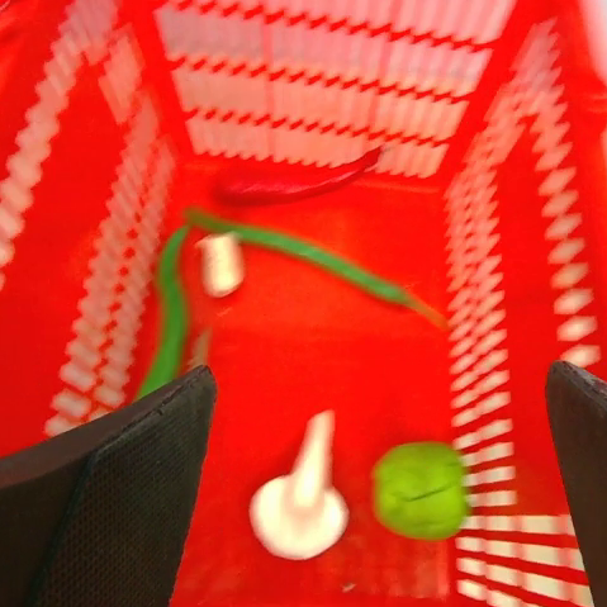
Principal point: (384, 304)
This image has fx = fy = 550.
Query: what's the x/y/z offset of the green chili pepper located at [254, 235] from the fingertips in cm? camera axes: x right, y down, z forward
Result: -11.6, -8.1, 34.0
